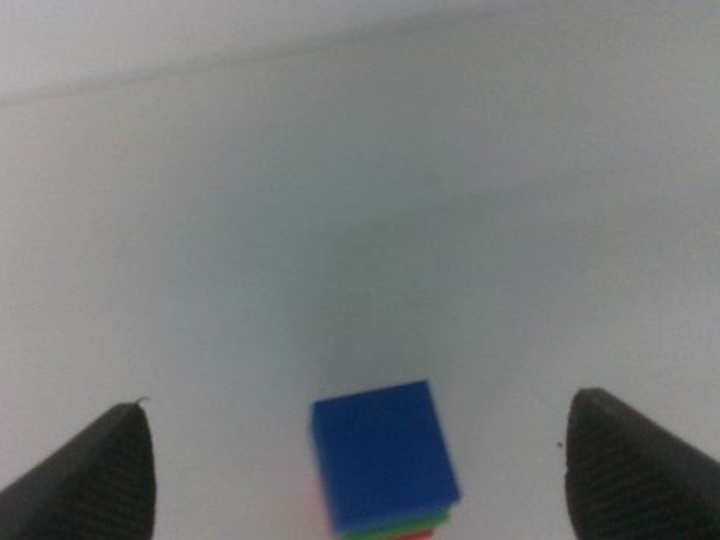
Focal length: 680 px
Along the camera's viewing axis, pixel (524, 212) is 49.4 centimeters out.
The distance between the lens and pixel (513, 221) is 49.0 centimeters.
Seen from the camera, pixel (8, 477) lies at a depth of 38.9 centimeters.
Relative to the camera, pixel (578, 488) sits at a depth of 11.6 centimeters.
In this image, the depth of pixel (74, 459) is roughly 9.3 centimeters.
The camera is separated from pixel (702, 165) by 52.5 centimeters.
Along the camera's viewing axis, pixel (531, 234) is 48.6 centimeters out.
